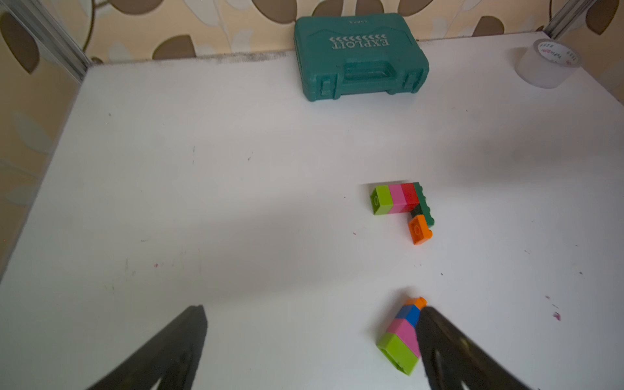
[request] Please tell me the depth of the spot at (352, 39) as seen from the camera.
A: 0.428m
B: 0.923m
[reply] A
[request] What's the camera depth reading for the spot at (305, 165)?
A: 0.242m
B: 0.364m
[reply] B
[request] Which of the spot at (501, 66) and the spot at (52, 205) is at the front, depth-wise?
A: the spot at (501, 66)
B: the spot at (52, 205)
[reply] B
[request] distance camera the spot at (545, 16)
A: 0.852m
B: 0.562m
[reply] B
